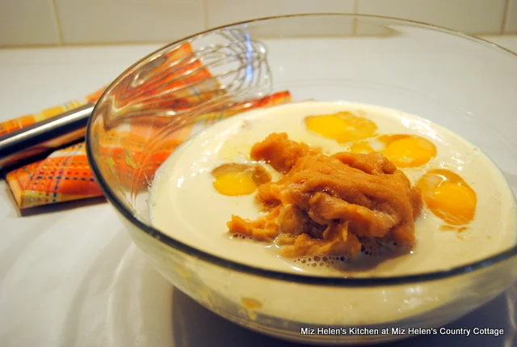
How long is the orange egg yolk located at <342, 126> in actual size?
4.6 centimeters

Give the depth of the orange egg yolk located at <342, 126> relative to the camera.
44.3 centimeters

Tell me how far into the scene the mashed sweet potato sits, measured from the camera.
33.0 centimeters

